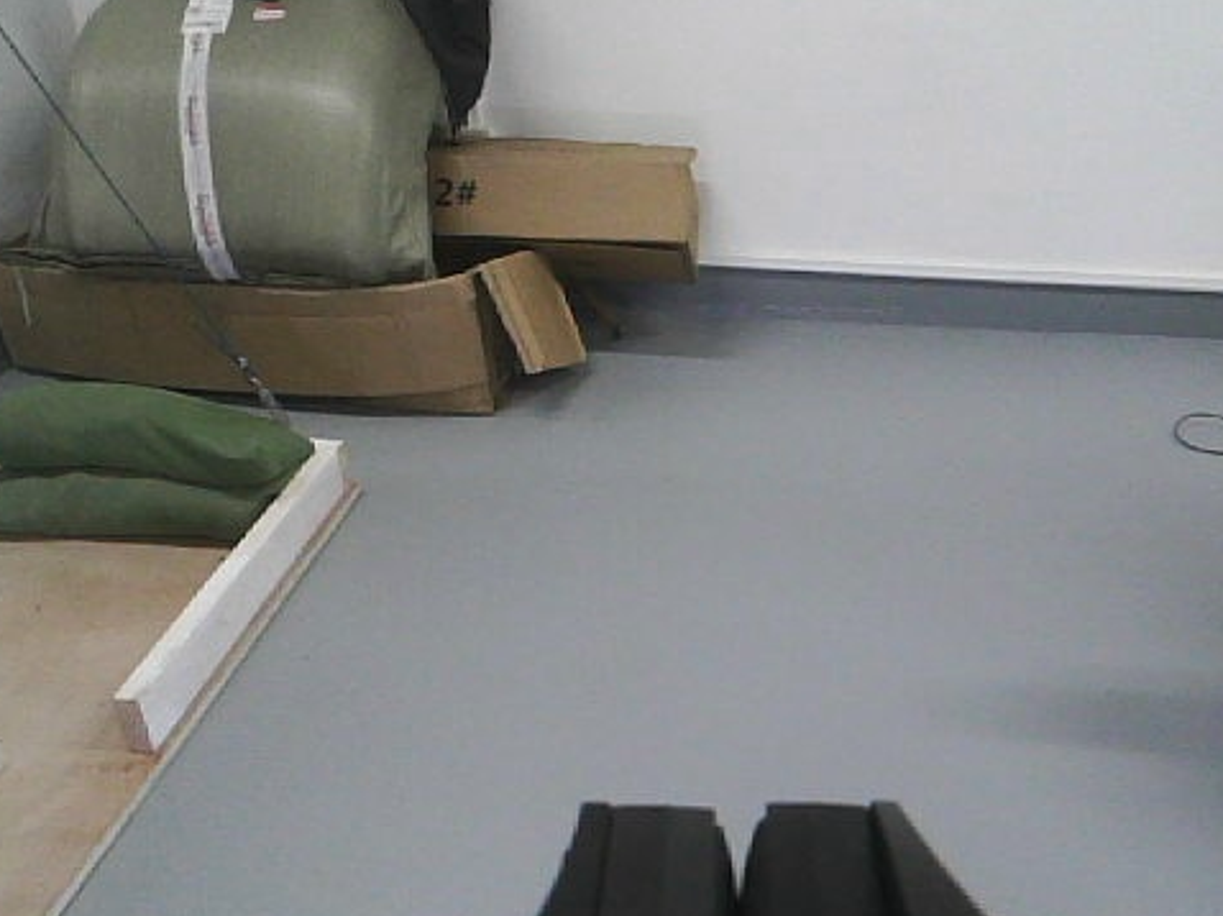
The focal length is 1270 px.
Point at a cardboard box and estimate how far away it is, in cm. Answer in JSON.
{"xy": [612, 211], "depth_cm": 238.7}
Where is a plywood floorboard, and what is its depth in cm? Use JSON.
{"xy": [37, 628], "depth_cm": 171.7}
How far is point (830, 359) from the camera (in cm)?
259.6
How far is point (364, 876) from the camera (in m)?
1.361
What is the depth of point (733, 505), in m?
2.074
